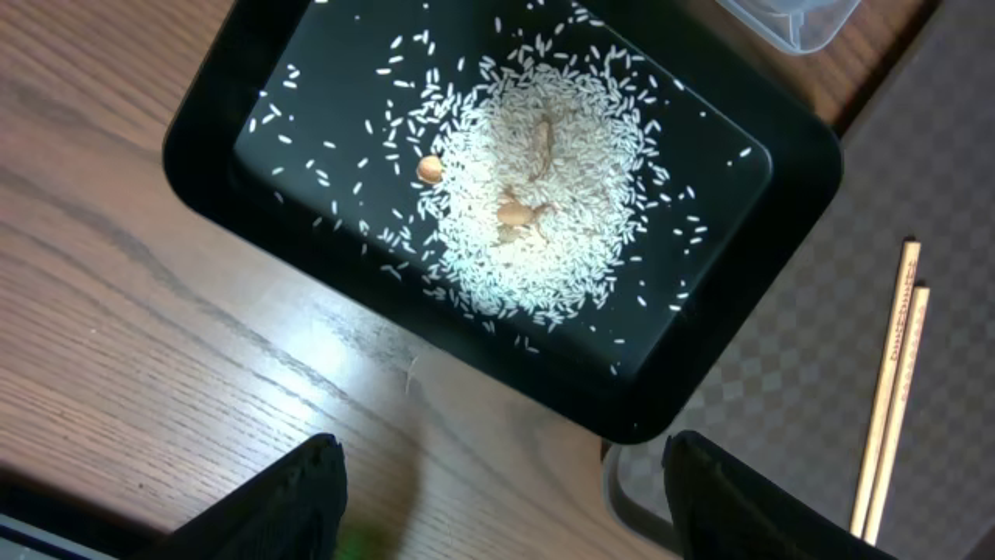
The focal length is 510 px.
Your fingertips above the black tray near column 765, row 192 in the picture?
No.
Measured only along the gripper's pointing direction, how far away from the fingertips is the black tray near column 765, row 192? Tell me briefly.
Approx. 203 mm.
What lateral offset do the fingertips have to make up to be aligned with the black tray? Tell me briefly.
Maybe 148 mm to the right.
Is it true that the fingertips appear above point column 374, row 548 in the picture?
Yes.
